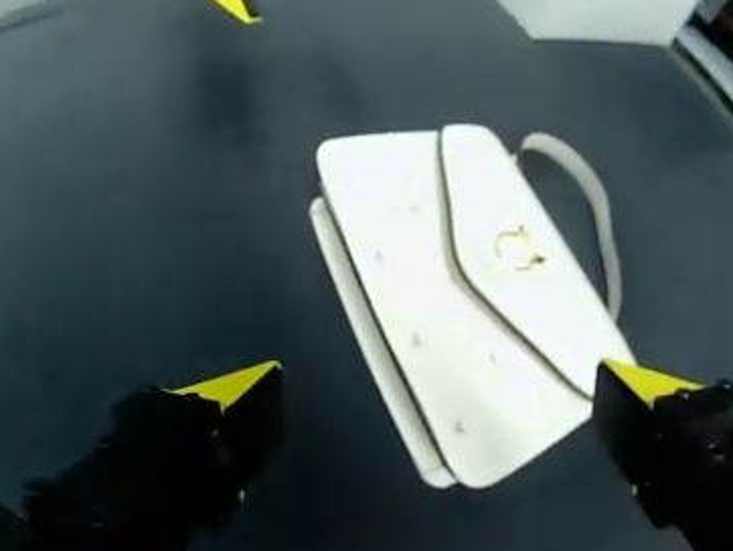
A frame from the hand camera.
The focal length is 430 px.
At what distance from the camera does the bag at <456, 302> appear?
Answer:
21.0 centimetres
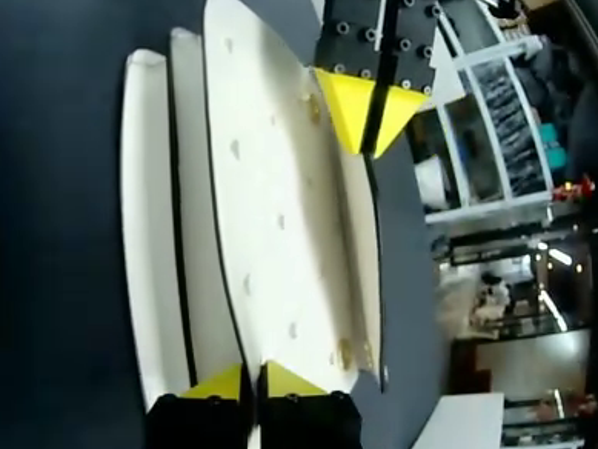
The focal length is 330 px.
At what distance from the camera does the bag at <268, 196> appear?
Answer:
13.3 centimetres
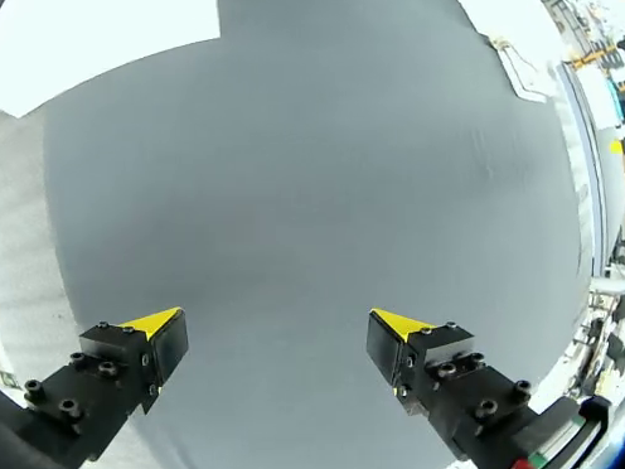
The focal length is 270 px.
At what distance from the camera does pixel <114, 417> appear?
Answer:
4.2 centimetres
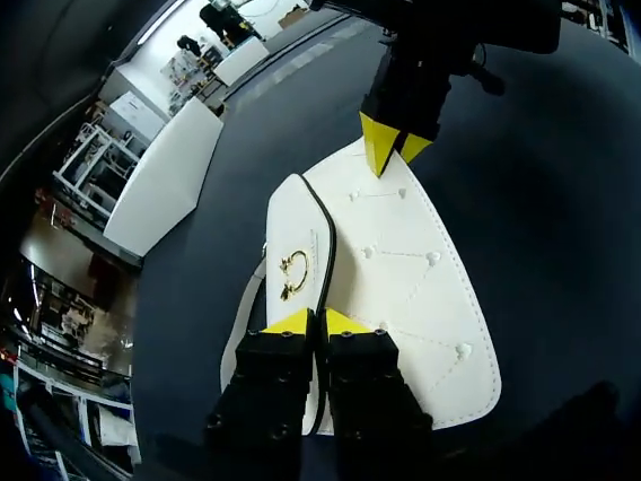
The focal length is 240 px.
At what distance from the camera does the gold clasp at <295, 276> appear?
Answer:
15.6 centimetres
